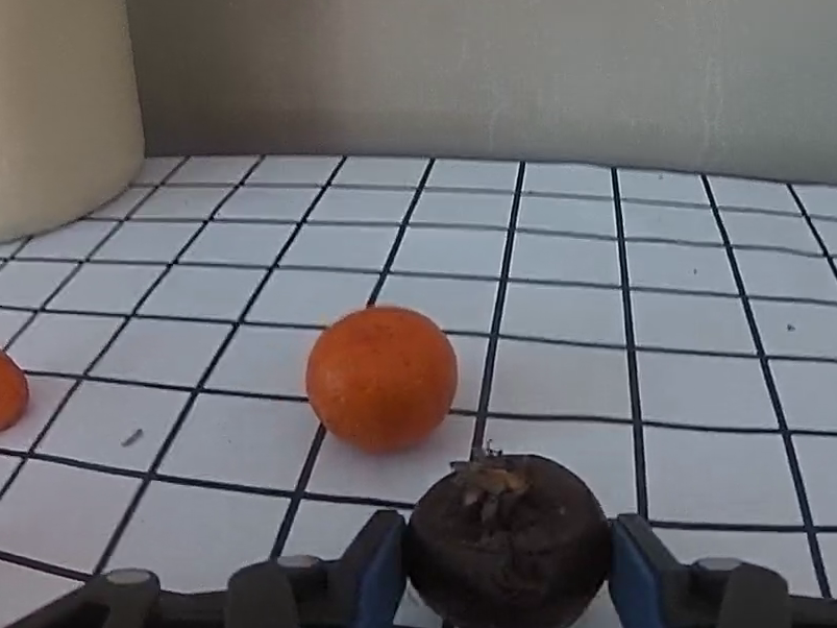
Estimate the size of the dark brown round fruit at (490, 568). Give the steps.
True size ≈ 3.6 cm
Endpoints: (443, 618), (577, 476)
Apparent size = √((577 - 443)² + (618 - 476)²) = 195 px
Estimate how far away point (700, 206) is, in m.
0.375
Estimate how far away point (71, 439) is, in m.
0.225
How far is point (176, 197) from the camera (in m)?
0.374
